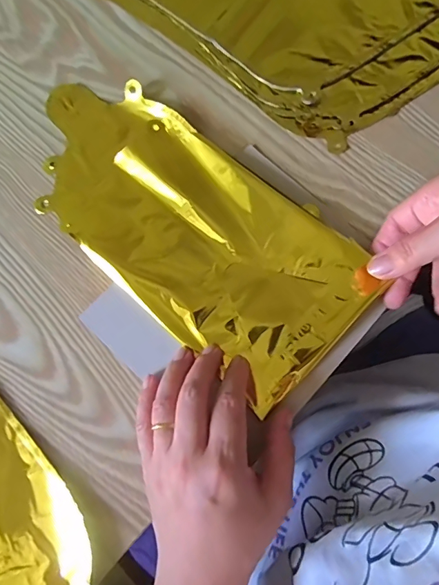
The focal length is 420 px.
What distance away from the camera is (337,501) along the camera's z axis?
31.7cm

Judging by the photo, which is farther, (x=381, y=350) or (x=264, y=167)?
(x=381, y=350)

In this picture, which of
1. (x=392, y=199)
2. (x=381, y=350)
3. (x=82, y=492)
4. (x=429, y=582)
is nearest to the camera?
(x=429, y=582)

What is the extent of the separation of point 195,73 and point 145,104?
5.4 centimetres

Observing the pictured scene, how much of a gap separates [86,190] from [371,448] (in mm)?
301

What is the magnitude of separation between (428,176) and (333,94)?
0.335ft

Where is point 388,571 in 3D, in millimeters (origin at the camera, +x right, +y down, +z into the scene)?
(80, 132, 201)

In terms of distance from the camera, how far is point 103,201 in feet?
1.11

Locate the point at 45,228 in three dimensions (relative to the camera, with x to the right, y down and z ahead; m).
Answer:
(-0.138, -0.051, 0.336)

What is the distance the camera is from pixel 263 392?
30.0 cm

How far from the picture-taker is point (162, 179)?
337 mm

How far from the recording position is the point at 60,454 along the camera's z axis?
29.8 centimetres

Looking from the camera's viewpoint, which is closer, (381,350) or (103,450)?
(103,450)

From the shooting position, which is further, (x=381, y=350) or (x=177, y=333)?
(x=381, y=350)

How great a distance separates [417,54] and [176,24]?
0.21m

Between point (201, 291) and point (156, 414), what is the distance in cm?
9.5

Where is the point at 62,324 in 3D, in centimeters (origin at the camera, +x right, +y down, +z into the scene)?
(-11.8, 2.4, 32.0)

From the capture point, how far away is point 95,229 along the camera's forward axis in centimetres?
33.0

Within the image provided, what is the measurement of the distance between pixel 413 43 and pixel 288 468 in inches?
14.10

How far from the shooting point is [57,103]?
360 millimetres

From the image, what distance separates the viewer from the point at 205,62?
1.197 ft

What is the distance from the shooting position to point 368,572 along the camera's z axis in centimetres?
21.0

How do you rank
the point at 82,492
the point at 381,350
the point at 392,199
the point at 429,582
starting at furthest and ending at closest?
the point at 381,350 → the point at 392,199 → the point at 82,492 → the point at 429,582
